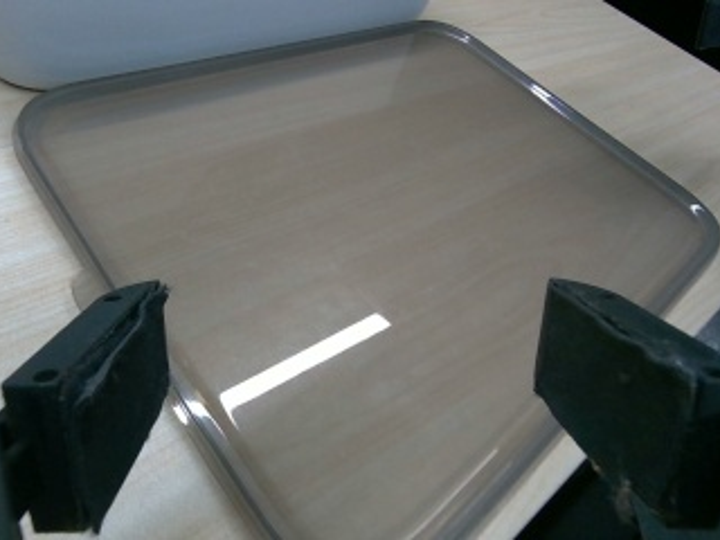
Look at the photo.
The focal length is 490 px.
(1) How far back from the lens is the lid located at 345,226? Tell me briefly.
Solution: Around 8.7 inches.
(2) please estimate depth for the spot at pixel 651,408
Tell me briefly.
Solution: About 2.8 inches from the camera.
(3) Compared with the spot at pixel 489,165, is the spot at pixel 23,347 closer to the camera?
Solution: Yep.
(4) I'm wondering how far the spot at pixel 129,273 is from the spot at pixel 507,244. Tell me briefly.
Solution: It comes to 6.9 inches.
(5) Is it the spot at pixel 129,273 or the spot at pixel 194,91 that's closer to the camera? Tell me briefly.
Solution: The spot at pixel 129,273 is nearer.
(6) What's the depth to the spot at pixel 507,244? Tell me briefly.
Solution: About 9.8 inches from the camera.
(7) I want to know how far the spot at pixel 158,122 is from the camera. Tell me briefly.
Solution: 8.8 inches from the camera.
